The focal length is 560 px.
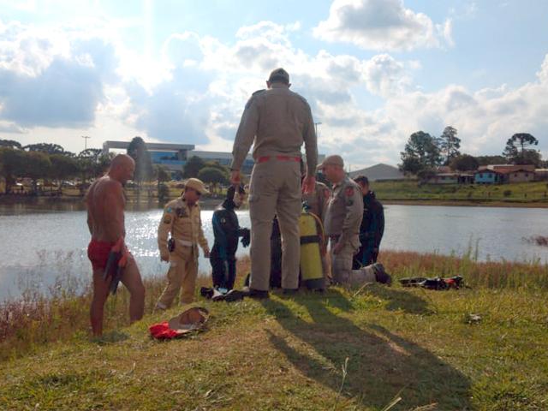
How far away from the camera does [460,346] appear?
14.3ft

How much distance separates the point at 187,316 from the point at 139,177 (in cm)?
7451

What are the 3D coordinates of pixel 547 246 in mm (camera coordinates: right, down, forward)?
(14648, 2178, 29997)

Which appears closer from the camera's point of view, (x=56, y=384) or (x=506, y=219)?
(x=56, y=384)

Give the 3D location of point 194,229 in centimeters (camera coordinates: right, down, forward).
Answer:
(-117, 35, 820)

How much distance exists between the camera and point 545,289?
8.70 metres

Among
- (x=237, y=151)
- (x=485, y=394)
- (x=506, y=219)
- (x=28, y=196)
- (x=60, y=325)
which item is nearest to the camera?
(x=485, y=394)

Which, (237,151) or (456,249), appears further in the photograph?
(456,249)

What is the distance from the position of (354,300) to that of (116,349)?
2.76 meters

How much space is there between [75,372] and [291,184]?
3.15 meters

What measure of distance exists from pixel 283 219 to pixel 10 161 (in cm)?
7694

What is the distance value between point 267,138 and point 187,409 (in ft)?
11.2

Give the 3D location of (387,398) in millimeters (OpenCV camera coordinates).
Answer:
(670, 1142, 3300)

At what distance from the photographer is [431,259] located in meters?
16.8

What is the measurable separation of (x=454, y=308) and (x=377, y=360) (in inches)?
81.1

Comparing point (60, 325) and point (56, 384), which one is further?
point (60, 325)

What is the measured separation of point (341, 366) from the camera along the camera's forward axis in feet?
12.5

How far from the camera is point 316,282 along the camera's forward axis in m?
6.78

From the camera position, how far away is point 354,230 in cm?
763

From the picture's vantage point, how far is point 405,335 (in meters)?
4.64

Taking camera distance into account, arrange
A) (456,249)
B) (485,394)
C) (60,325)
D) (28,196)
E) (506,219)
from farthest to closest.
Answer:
(28,196) > (506,219) > (456,249) > (60,325) > (485,394)

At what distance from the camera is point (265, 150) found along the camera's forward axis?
19.8 ft

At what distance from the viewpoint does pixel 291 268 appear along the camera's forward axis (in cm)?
639
